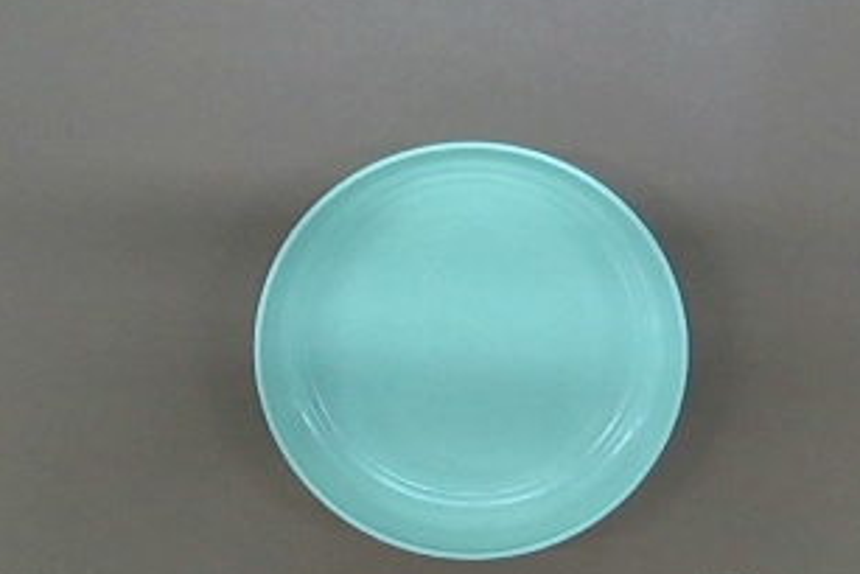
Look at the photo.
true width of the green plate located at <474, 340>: 19.6 cm
